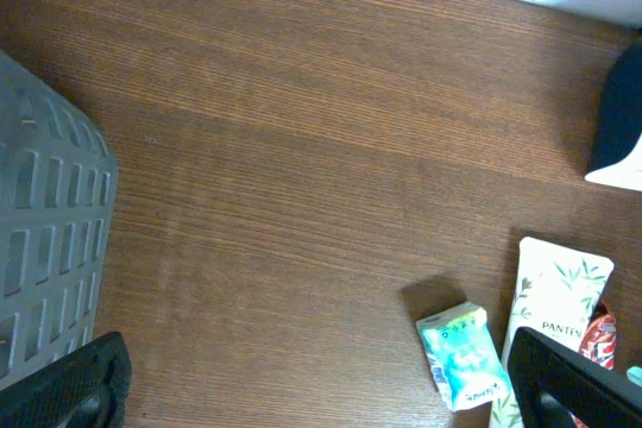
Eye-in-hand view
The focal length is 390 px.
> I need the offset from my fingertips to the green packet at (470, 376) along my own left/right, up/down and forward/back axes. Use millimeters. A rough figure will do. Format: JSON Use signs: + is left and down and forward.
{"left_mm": -115, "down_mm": 170, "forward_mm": 141}
